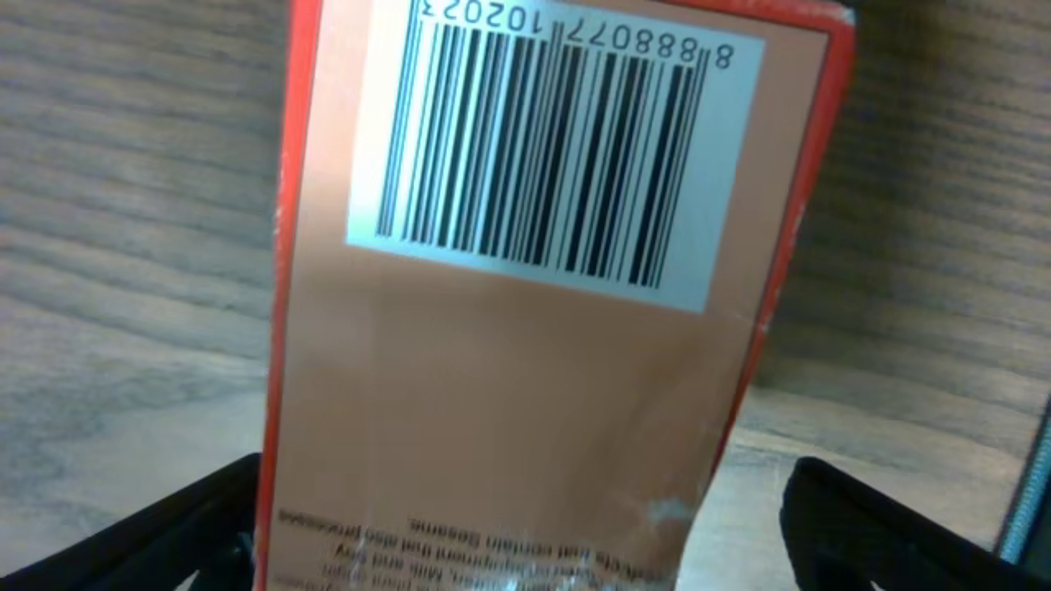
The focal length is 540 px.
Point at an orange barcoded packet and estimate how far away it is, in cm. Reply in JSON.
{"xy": [552, 153], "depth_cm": 5.6}
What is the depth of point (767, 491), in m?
0.119
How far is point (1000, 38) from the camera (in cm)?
9.4
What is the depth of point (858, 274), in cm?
10.6
